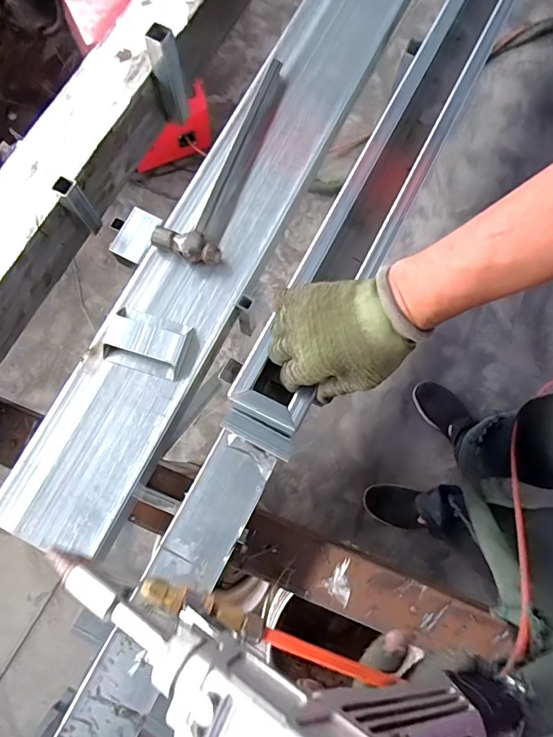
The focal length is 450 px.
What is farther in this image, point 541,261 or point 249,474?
point 249,474

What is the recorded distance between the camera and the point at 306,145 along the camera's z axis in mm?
673

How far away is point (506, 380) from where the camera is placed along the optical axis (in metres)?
1.335

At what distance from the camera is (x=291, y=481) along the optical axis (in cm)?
124.2

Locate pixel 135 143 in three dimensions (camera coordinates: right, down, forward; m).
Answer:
(-0.212, -0.339, 0.675)

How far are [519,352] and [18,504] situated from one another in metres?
1.347

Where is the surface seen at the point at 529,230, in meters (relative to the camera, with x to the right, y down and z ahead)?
(0.175, -0.096, 0.311)

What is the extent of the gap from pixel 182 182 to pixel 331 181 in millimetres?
469

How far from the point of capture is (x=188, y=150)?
1342mm

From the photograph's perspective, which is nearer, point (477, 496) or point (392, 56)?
point (477, 496)

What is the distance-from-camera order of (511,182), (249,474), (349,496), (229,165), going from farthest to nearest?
(511,182) → (349,496) → (229,165) → (249,474)

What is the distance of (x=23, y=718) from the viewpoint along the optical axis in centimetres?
110.5

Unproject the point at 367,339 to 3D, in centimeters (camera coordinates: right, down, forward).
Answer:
(7.7, -2.5, 37.9)

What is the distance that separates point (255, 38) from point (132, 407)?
1.492 meters

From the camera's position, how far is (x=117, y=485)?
0.556 meters

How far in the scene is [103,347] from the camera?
58.2cm

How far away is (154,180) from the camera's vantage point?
142.1cm

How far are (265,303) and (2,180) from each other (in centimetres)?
81.7

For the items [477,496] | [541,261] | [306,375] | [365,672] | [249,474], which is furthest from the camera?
[477,496]

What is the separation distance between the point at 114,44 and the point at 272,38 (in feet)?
3.616

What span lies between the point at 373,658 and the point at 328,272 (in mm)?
438

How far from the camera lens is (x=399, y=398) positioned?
1.317m

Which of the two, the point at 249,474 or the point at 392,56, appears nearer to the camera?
the point at 249,474
